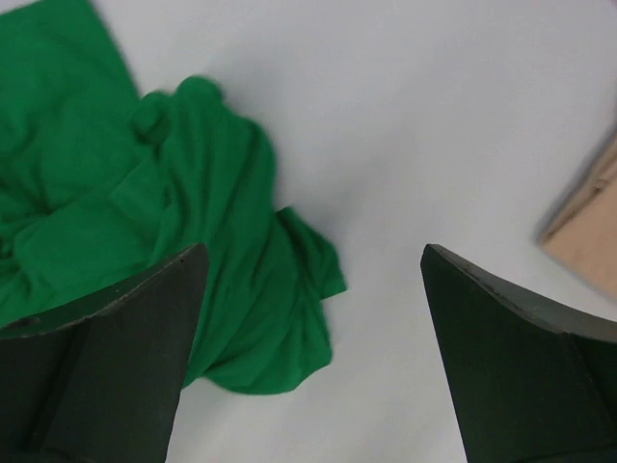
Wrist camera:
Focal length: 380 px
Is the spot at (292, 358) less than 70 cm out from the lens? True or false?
true
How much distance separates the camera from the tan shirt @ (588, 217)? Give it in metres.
0.329 m
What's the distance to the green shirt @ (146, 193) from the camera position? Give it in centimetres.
29.1 cm
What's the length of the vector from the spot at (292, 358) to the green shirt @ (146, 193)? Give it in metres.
0.171 m
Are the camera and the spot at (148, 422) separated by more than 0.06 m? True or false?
true
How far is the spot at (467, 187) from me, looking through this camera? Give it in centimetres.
35.0 cm
